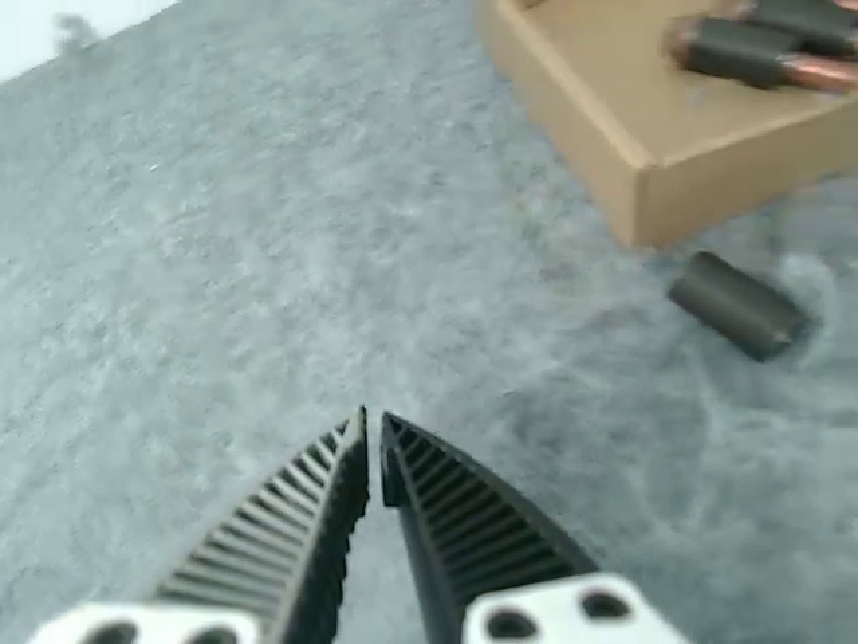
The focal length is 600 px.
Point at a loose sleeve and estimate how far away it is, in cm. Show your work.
Location: (738, 303)
Opposite edges: (720, 334), (760, 279)
Span in the image = √((760 − 720)² + (334 − 279)²) = 68 px
True span ≈ 1.9 cm
Distance = focal length × true span ÷ span in the image = 600 × 1.9 ÷ 68 = 16.8 cm
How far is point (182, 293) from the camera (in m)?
0.227
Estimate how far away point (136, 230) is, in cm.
24.7
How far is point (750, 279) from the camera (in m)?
0.167
